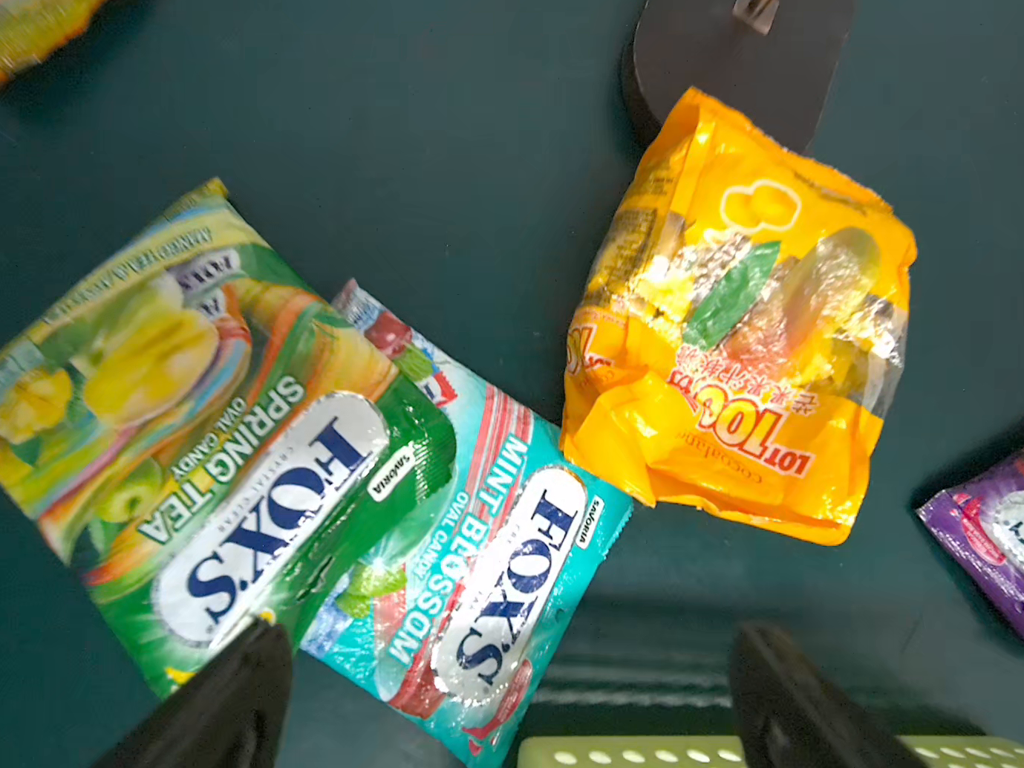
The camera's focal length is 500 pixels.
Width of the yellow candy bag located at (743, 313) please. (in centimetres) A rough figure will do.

14

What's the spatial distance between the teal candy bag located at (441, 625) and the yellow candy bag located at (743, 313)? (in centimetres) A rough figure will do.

18

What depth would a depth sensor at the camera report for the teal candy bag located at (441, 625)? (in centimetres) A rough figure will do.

20

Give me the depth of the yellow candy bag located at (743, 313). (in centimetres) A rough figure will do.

22

